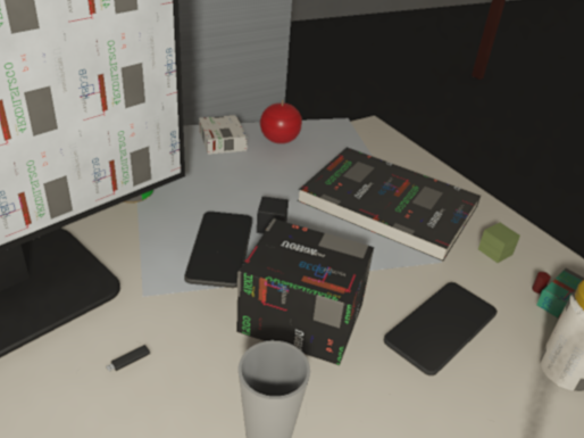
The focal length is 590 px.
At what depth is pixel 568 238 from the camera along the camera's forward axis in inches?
86.45

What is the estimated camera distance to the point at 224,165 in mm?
999

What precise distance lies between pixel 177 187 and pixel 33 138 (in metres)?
0.313

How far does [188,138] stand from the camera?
106.2 cm

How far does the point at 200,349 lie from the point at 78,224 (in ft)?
0.964

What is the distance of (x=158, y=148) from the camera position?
774 mm

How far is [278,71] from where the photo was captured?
143.8 centimetres

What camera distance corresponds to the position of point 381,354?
0.696 meters

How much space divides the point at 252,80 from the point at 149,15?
750 mm

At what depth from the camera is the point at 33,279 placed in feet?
2.426

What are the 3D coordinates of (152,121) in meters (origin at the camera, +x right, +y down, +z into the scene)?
(-0.175, -0.123, 0.746)

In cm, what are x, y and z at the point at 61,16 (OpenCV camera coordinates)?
(-23.2, -20.4, 60.1)

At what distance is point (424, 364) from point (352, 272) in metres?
0.138

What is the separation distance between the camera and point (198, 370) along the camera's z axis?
0.659 m

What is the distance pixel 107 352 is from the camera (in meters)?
0.670

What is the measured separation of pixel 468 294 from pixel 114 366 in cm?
45.2

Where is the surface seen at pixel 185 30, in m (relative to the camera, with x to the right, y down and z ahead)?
(-0.224, -0.398, 1.248)
